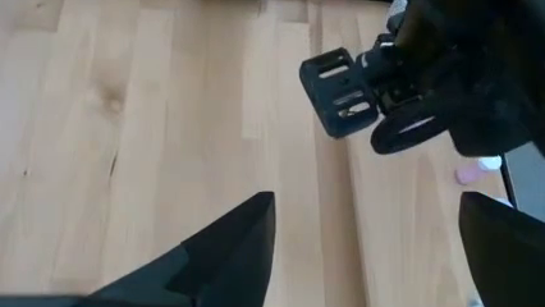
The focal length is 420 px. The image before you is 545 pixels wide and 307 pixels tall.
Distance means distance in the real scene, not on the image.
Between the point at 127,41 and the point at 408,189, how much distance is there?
41.0 cm

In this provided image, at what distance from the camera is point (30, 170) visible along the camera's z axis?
0.489m

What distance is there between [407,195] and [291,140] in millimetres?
162

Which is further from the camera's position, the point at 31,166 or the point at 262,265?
the point at 31,166

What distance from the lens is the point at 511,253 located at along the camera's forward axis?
2.98 inches

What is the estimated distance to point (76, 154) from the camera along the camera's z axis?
1.642 ft

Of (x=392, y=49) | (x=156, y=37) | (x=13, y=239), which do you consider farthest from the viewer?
(x=156, y=37)

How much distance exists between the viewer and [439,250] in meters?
0.451

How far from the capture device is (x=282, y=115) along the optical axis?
54.8 cm

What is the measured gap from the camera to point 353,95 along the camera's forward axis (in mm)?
257

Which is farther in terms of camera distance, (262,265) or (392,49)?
(392,49)

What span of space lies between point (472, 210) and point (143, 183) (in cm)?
44.7

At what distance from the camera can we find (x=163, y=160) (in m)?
0.508

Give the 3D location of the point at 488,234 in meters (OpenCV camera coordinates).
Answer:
(0.046, 0.017, 0.084)

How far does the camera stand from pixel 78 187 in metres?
0.486

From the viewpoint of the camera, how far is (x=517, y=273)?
0.243ft

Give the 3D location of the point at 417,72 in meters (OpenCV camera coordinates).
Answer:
(0.092, -0.051, 0.251)

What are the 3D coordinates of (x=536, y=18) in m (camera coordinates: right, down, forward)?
(0.102, -0.052, 0.147)

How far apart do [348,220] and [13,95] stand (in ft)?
1.398

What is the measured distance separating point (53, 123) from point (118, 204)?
0.419 ft

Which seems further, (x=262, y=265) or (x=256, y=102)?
(x=256, y=102)

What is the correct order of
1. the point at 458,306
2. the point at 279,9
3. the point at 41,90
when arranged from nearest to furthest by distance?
the point at 458,306 → the point at 41,90 → the point at 279,9

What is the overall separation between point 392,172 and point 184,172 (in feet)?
0.809
